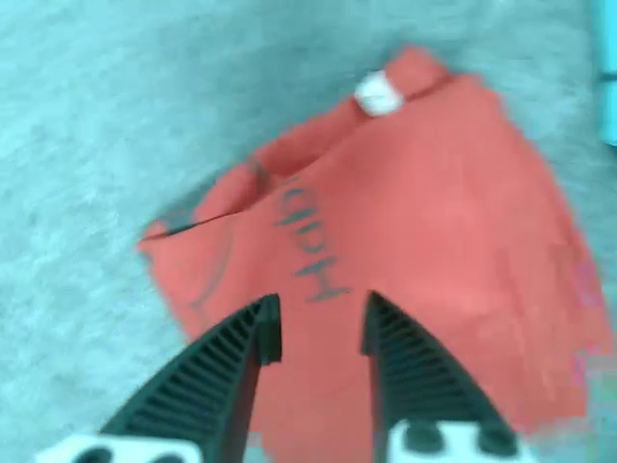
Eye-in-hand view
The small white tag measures 1.3 cm across.
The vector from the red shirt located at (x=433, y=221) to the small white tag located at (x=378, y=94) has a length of 5.4 cm.
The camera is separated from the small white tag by 16.3 cm.
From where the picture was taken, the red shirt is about 17.5 cm away.
